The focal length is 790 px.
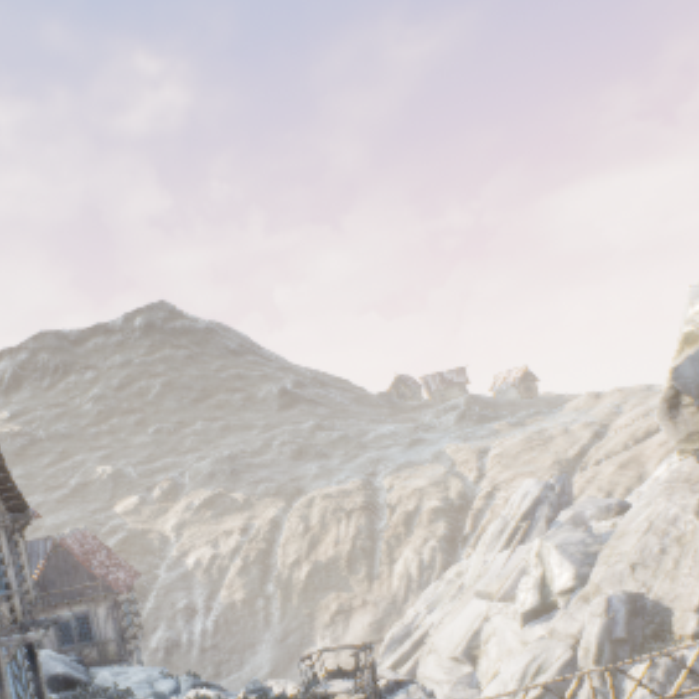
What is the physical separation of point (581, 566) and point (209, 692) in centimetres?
2504

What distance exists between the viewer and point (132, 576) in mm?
37211

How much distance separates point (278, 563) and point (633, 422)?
33130mm

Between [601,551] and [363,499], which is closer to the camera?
[601,551]

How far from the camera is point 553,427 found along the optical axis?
83794 mm

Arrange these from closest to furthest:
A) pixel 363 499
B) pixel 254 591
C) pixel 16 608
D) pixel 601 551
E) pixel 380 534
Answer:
pixel 16 608
pixel 601 551
pixel 254 591
pixel 380 534
pixel 363 499

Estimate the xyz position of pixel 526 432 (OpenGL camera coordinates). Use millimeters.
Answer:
(17257, -9262, -83951)

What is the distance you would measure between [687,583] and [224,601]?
36.6 meters

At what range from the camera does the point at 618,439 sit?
7015cm

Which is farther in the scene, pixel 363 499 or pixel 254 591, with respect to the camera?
pixel 363 499

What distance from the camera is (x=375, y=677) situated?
20806 millimetres

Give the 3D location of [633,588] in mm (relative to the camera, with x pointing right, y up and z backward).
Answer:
(13106, -11592, -38548)

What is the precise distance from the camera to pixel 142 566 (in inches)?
2719

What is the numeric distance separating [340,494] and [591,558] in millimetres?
35684

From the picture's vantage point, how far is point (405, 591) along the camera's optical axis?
58.9 m

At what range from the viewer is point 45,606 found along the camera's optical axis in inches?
1252

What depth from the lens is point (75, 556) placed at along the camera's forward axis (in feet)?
106

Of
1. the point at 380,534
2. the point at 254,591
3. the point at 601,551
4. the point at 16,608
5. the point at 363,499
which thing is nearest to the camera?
the point at 16,608

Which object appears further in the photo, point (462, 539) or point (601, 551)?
point (462, 539)

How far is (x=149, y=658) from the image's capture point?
181ft

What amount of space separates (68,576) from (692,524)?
28.6m

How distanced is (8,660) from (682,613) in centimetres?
2880

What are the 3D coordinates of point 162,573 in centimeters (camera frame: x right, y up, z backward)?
(-1667, -2018, -6691)
